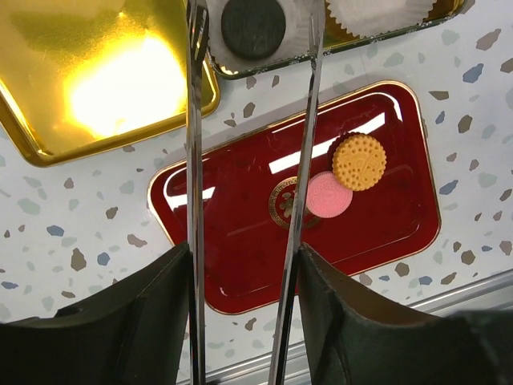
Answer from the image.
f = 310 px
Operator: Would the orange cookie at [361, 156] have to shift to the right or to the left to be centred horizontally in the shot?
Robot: left
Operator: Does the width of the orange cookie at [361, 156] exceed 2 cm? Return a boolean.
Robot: true
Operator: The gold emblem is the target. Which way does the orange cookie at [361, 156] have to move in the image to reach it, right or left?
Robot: left
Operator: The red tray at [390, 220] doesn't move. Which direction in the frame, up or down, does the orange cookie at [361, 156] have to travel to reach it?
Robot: down
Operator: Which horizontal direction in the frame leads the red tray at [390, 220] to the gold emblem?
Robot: left
